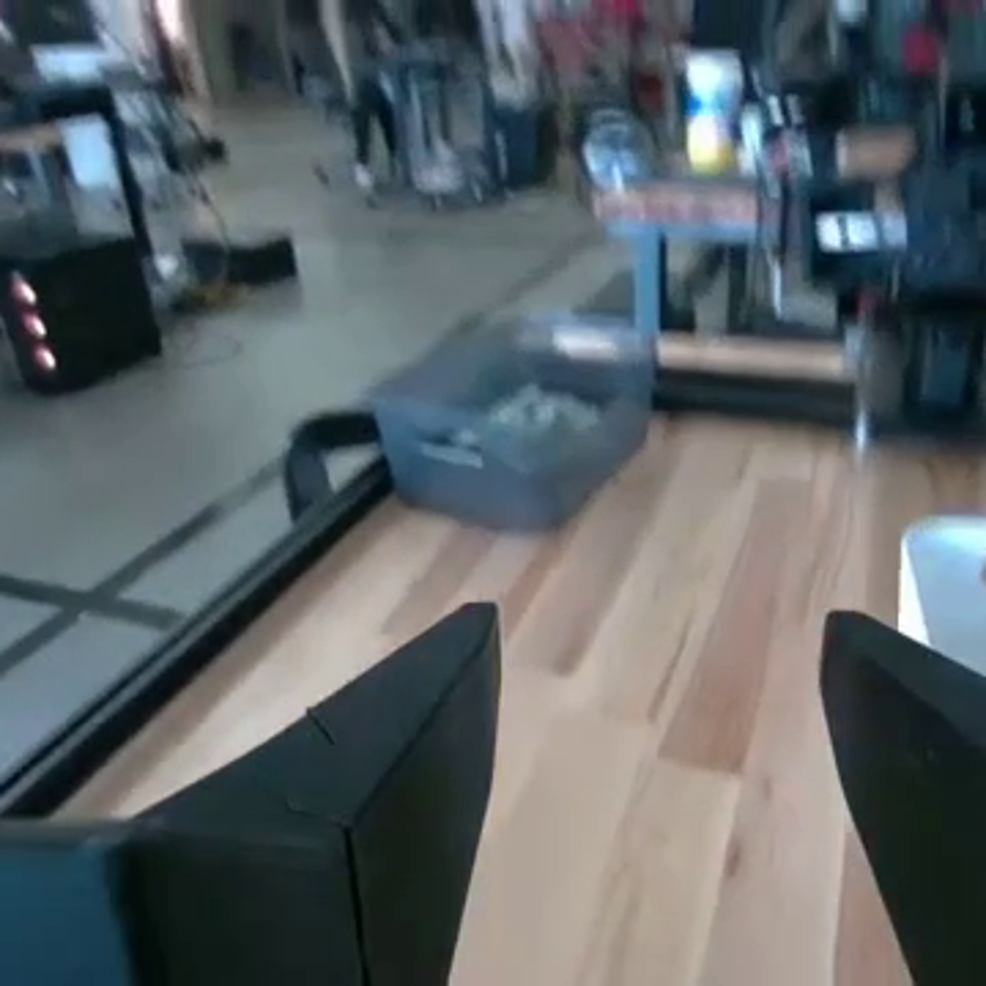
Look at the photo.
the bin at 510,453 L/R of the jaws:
left
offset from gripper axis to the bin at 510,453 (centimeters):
6 to the left, then 10 down
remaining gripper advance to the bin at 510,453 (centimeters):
43
